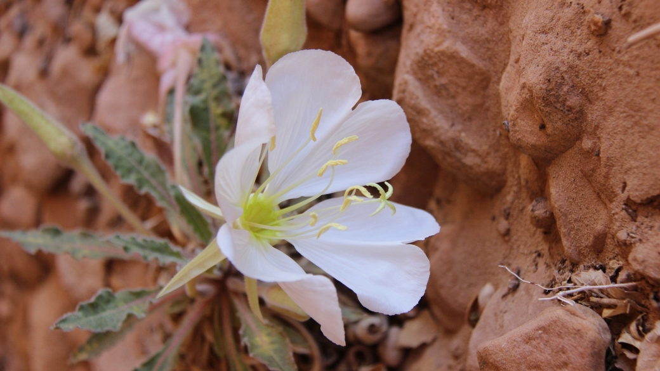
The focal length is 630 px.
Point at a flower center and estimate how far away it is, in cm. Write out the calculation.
Pixel: (261, 215)
Edge pixels: (252, 193), (268, 238)
Size in pixels = sqrt((268 - 252)^2 + (238 - 193)^2) = 48 px
Actual size ≈ 1.2 cm
Distance from the camera = focal length * actual size / size in pixels = 630 * 1.2 / 48 = 15.8 cm
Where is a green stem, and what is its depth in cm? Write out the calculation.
Pixel: (109, 194)
Edge pixels: (77, 159), (147, 235)
Size in pixels = sqrt((147 - 77)^2 + (235 - 159)^2) = 103 px
Actual size ≈ 3.3 cm
Distance from the camera = focal length * actual size / size in pixels = 630 * 3.3 / 103 = 20.2 cm
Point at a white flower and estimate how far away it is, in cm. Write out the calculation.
Pixel: (311, 173)
Edge pixels: (280, 60), (343, 343)
Size in pixels = sqrt((343 - 280)^2 + (343 - 60)^2) = 290 px
Actual size ≈ 7.0 cm
Distance from the camera = focal length * actual size / size in pixels = 630 * 7.0 / 290 = 15.2 cm
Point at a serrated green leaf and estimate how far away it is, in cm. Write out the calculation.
Pixel: (211, 107)
Edge pixels: (207, 39), (213, 178)
Size in pixels = sqrt((213 - 207)^2 + (178 - 39)^2) = 139 px
Actual size ≈ 4.6 cm
Distance from the camera = focal length * actual size / size in pixels = 630 * 4.6 / 139 = 20.8 cm
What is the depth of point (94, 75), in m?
0.277
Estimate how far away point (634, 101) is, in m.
0.124
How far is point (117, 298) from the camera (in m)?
0.182
